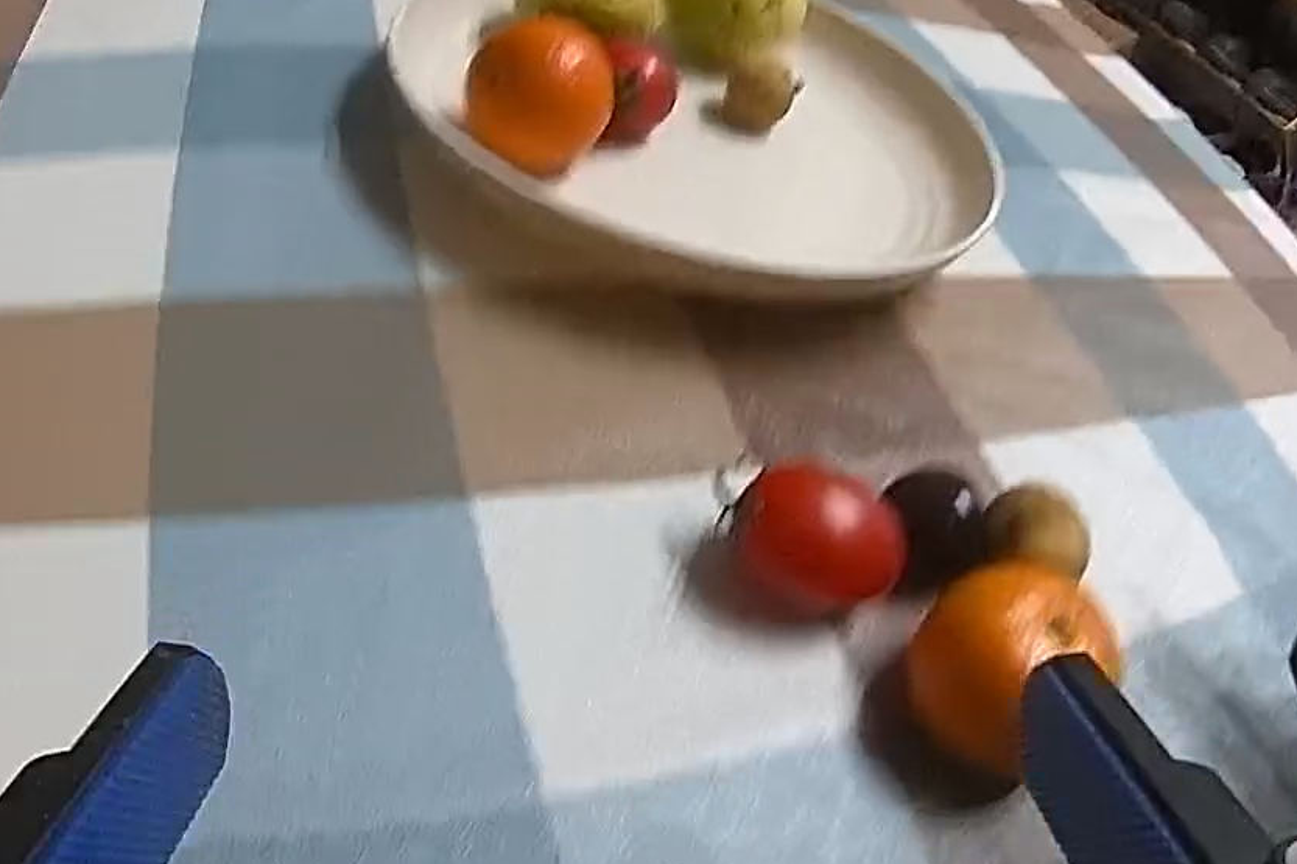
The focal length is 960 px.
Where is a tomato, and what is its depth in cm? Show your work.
Position in the image: (815, 536)
Endpoints: (786, 606), (851, 476)
Apparent size = √((851 - 786)² + (606 - 476)²) = 145 px
Actual size ≈ 2.8 cm
Depth = focal length × actual size / apparent size = 960 × 2.8 / 145 = 18.5 cm
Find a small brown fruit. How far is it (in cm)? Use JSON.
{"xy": [1031, 522], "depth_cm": 18.9}
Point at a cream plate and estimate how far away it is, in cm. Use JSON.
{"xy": [875, 178], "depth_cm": 31.3}
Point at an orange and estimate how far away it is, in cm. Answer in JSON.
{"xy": [997, 621], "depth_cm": 16.0}
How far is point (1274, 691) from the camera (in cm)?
19.8
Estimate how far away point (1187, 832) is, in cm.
7.1
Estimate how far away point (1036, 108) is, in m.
0.41
